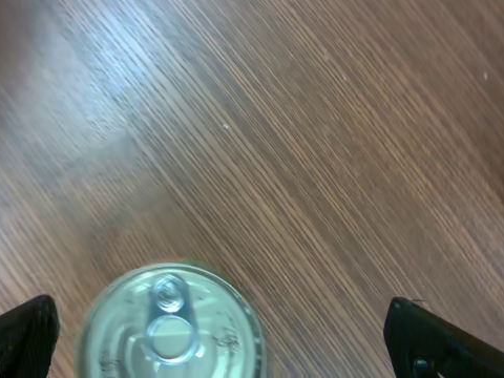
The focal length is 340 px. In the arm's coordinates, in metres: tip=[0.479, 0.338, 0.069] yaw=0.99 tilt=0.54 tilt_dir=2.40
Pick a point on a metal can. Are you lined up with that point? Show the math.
Metal can: at (172, 323)
Where the gripper would land: (207, 273)
Offset right in the picture ~ -0.015 m
Offset up in the picture ~ -0.017 m
Picture right, in the arm's axes = (cos(yaw), sin(yaw)) = (cos(0.99), sin(0.99)) = (0.549, 0.836)
Picture up, in the arm's axes = (-sin(yaw), cos(yaw)) = (-0.836, 0.549)
Move = offset right * picture right + offset up * picture up = -0.015 * (0.549, 0.836) + (-0.017) * (-0.836, 0.549) = (0.006, -0.022) m
Goal = tip + move = (0.479, 0.338) + (0.006, -0.022) = (0.485, 0.316) m
Length of the move = sqrt(0.006**2 + (-0.022)**2) = 0.023 m
Lined up (within 0.02 m)? 0.023 >= 0.02, so no
